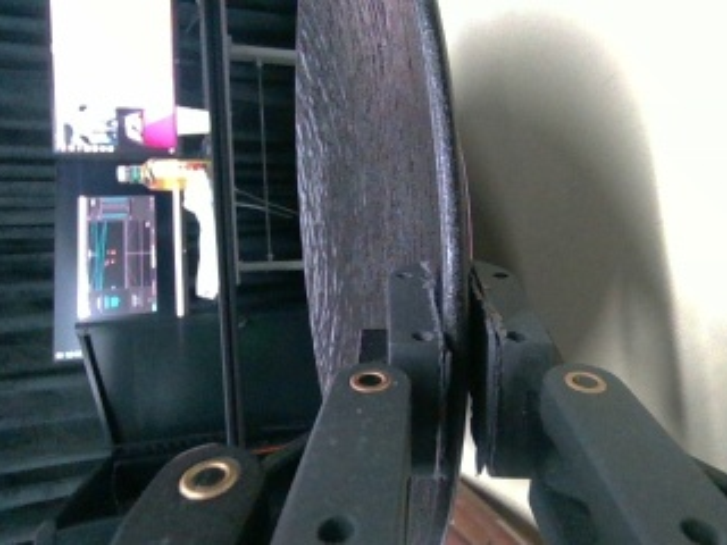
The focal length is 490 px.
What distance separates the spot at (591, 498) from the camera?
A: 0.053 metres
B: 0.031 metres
A

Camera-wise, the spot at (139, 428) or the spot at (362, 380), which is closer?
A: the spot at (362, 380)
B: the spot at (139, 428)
A

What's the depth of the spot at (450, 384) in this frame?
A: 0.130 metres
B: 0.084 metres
B

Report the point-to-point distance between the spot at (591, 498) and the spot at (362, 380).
0.033 metres

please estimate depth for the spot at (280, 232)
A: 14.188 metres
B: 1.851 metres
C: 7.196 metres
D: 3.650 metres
B

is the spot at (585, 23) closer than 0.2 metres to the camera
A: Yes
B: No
A

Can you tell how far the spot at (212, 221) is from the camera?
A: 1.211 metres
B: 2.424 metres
A

